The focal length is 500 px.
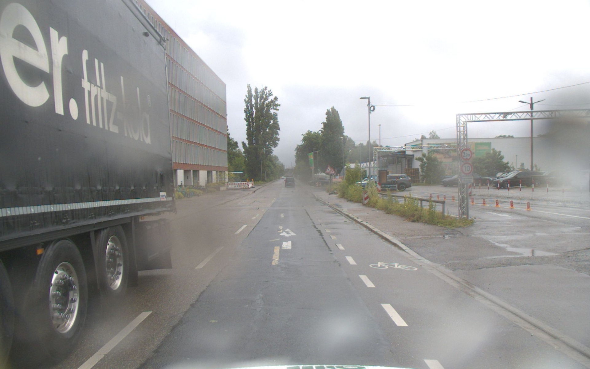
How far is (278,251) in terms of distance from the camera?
10.5m

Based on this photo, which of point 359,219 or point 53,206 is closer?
point 53,206

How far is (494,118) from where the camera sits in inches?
665

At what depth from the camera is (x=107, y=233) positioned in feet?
16.6

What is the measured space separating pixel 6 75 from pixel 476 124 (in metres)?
15.7

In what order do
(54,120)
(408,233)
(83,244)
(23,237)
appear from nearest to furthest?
(23,237), (54,120), (83,244), (408,233)

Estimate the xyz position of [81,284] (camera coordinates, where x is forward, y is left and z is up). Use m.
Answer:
(4.75, 2.09, -0.94)

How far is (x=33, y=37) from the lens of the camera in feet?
12.3

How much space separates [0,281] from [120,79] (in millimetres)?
2905

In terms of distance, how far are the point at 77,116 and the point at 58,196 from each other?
71cm

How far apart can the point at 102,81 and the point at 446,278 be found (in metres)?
5.72

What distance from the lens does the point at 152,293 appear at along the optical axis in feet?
21.3

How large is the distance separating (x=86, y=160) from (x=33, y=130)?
1.09 meters

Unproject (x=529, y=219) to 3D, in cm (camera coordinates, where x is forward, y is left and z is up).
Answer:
(1596, -740, -115)

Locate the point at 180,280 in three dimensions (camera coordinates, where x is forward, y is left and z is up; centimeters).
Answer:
(719, 173, -137)

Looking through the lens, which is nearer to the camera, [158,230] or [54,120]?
[54,120]

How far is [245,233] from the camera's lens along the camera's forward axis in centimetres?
1401

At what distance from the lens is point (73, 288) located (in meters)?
4.50

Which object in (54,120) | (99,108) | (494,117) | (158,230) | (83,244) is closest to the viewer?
(54,120)

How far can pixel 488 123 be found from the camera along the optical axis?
1665 centimetres

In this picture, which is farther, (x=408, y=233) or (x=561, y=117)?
(x=561, y=117)

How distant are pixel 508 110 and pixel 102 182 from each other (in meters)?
15.4

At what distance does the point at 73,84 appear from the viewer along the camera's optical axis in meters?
4.58
